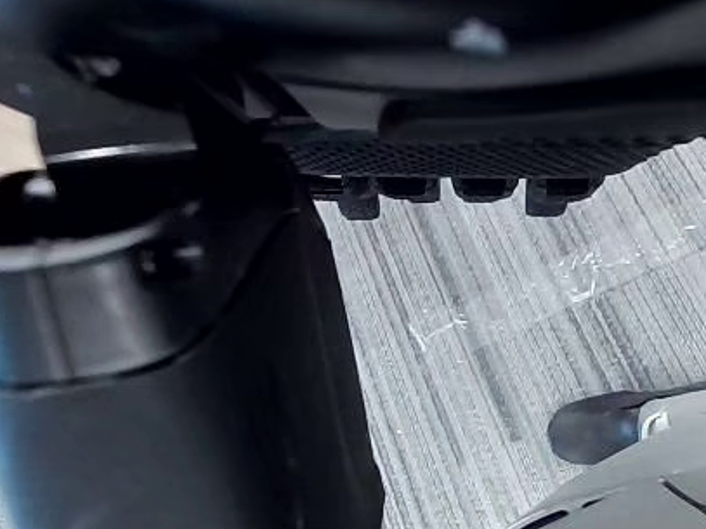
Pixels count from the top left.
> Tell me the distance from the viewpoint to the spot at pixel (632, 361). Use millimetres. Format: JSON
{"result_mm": 549}
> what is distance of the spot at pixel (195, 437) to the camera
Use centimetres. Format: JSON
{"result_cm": 5}
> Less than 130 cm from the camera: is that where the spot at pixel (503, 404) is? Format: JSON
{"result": true}
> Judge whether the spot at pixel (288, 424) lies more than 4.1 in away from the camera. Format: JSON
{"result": false}
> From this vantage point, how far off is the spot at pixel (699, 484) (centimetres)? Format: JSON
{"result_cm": 12}
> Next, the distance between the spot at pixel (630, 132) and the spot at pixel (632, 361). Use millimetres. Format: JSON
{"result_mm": 558}
